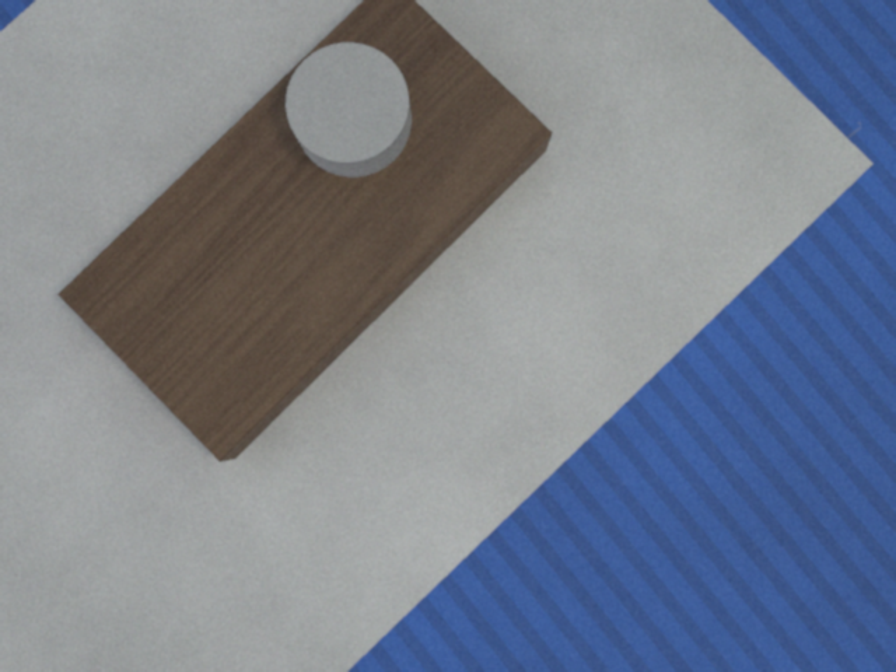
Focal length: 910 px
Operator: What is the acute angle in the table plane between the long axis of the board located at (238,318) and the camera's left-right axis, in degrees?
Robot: 45°
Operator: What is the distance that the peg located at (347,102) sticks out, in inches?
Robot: 0.6 in
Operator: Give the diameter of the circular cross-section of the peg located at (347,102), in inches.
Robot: 1.2 in
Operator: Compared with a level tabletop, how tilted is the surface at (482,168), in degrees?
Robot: 0°
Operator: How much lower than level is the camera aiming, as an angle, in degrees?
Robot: 85°
